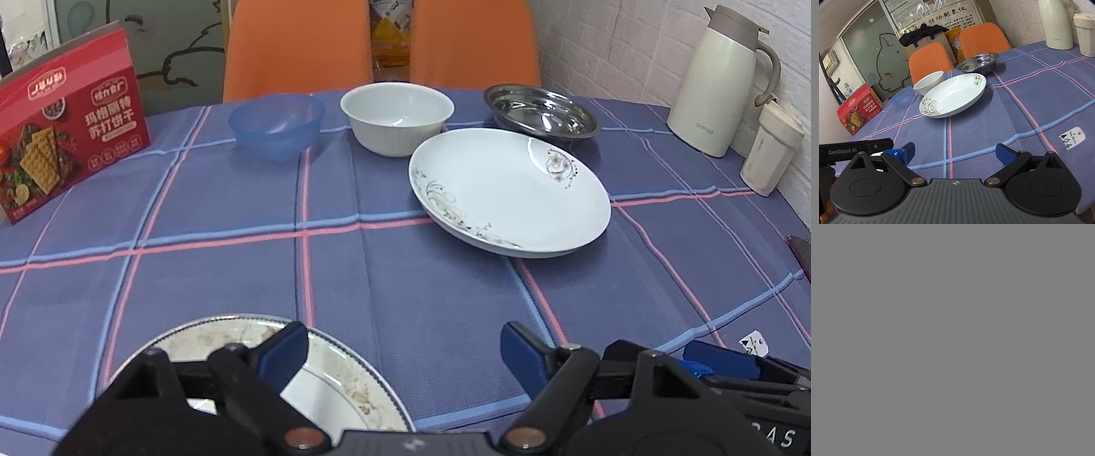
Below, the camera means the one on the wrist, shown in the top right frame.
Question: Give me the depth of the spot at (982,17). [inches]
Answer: 42.4 in

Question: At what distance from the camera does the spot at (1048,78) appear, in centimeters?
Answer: 23.8 cm

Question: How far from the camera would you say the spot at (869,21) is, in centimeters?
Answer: 100.0 cm

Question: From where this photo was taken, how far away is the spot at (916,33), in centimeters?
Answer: 103.6 cm

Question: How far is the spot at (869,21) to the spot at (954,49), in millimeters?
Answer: 1186 mm

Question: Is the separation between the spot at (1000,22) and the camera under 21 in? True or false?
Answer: false

